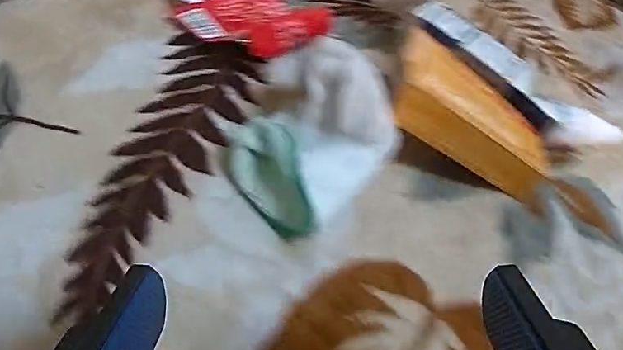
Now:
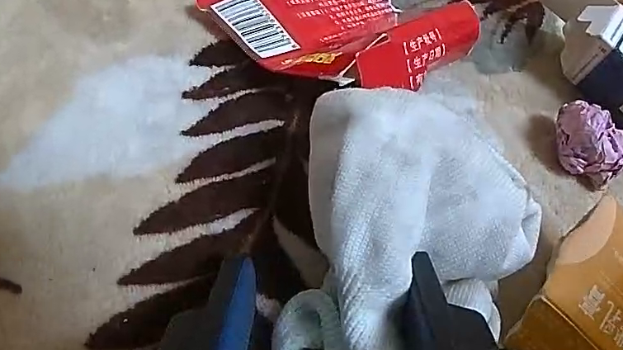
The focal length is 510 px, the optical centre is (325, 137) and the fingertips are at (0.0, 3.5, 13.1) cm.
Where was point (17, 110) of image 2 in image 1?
[79, 56]
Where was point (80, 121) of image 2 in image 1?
[109, 65]
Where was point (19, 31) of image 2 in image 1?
[78, 21]
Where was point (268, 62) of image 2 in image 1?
[210, 40]
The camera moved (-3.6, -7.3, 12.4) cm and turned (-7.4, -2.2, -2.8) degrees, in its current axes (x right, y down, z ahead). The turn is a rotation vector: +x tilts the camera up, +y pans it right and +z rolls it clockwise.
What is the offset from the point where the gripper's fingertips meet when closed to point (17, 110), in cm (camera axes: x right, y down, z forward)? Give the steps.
In image 1: (79, 56)
Lens distortion: too large to triangulate
Depth ≈ 11.9 cm
Right of the camera ≈ -8.3 cm
Down from the camera ≈ -0.7 cm
From the fingertips = (right, down, depth) − fingertips = (-8.3, -0.7, 11.9) − (0.0, 3.5, 13.1) = (-8.3, -4.2, -1.2) cm
Between the fingers? no
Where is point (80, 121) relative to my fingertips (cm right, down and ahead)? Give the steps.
In image 1: (109, 65)
Lens distortion: too large to triangulate
Depth ≈ 12.9 cm
Right of the camera ≈ -6.8 cm
Down from the camera ≈ -0.4 cm
From the fingertips = (right, down, depth) − fingertips = (-6.8, -0.4, 12.9) − (0.0, 3.5, 13.1) = (-6.8, -3.9, -0.2) cm
Between the fingers? no
